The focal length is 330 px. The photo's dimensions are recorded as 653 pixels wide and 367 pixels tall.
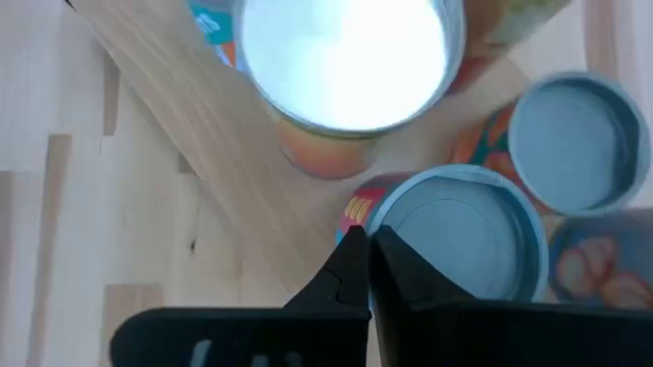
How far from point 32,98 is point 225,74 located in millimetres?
146

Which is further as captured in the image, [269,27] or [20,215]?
[20,215]

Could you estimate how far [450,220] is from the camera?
0.116 m

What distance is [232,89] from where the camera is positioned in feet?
0.622

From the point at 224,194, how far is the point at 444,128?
13.3cm

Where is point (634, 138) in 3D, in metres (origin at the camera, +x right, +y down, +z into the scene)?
(0.135, -0.020, 0.145)

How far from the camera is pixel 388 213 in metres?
0.114

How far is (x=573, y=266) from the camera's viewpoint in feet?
0.573

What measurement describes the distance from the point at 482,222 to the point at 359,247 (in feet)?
0.183

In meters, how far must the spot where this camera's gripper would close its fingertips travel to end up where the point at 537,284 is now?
0.063

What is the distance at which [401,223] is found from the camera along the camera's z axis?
0.115 meters

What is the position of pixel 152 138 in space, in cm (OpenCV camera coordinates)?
(-12.2, -3.2, 22.7)

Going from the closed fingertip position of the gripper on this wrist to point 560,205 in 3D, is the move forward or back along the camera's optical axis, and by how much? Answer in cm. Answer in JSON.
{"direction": "forward", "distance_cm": 3.0}

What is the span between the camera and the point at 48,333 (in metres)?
0.210

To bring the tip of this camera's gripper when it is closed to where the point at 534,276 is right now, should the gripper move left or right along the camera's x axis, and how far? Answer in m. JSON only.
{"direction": "right", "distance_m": 0.060}

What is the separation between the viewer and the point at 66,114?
0.224 m

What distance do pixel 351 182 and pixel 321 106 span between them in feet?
0.337

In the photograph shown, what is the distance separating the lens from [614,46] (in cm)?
26.1

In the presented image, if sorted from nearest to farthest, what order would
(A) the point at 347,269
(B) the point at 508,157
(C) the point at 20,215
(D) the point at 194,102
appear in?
(A) the point at 347,269 → (B) the point at 508,157 → (D) the point at 194,102 → (C) the point at 20,215

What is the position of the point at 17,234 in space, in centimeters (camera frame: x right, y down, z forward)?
(-20.3, 3.3, 21.4)

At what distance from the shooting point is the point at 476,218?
0.117 m

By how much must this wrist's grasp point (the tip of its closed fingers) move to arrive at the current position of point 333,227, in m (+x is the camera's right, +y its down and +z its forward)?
(-0.009, 0.006, 0.078)

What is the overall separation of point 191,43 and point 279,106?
135 mm

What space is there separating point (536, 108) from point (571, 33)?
174 millimetres

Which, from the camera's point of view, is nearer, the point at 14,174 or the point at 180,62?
the point at 180,62

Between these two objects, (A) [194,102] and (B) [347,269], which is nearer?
(B) [347,269]

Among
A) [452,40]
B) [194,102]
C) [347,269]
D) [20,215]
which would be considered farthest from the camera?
[20,215]
